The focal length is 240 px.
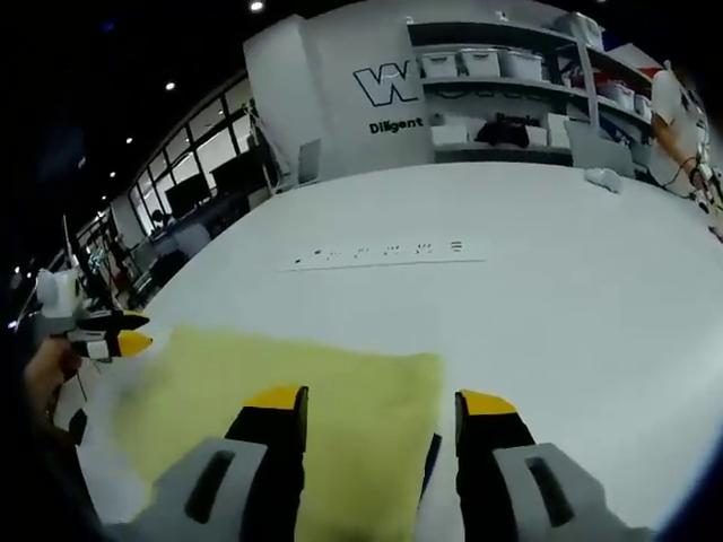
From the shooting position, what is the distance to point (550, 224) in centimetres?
28.8

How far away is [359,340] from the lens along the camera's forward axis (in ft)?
0.667

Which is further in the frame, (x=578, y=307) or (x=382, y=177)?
(x=382, y=177)

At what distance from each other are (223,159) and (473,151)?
3.517 m

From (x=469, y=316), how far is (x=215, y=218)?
7.231ft

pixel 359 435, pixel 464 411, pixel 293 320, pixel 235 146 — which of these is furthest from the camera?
pixel 235 146

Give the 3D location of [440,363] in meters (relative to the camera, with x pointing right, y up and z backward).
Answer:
(0.049, -0.059, -0.166)

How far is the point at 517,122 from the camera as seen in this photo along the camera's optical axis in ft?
5.382

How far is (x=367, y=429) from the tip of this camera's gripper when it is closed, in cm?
4.2

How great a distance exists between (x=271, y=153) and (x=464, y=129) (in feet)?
5.866

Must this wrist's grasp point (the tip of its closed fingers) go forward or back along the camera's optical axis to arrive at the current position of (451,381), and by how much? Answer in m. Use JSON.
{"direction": "forward", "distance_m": 0.026}

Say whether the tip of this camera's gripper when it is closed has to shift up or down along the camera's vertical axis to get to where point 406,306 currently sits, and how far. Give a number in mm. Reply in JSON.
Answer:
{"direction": "up", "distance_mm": 33}

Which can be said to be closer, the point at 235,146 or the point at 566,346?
the point at 566,346

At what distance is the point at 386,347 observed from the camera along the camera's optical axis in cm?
19.1

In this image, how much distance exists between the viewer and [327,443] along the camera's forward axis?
0.128 m

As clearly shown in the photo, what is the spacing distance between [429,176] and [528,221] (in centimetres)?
37.0

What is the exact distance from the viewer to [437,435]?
0.124 meters

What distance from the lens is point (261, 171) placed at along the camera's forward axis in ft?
6.902

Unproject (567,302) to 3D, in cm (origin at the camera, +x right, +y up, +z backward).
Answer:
(18.5, -1.8, -17.4)

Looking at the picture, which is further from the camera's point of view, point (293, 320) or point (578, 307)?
point (293, 320)

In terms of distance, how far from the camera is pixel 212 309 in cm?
30.2

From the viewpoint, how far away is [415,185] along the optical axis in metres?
0.552

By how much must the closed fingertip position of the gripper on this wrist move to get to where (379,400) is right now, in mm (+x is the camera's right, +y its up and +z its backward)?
(-8, -24, -21)

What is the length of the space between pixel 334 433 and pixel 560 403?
156 millimetres

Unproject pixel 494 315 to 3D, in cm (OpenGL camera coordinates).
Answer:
(10.5, -2.8, -18.9)

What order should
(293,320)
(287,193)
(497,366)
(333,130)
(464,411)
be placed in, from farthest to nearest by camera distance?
(333,130) > (287,193) > (293,320) > (497,366) > (464,411)

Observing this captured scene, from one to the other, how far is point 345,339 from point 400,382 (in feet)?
0.231
